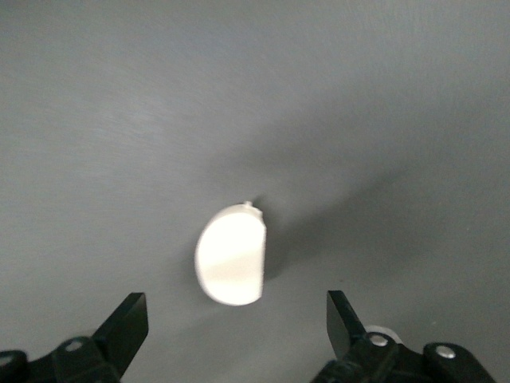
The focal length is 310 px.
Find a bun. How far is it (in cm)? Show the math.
Position in the image: (231, 255)
Edges: (195, 251), (264, 255)
Apparent span = sqrt((264 - 195)**2 + (255 - 251)**2) = 69 px
Real span ~ 4.6 cm
Distance from the camera = focal length * real span / apparent span = 310 * 4.6 / 69 = 20.7 cm
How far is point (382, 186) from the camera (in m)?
0.231
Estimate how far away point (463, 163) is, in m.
0.231
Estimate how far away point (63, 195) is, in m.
0.222
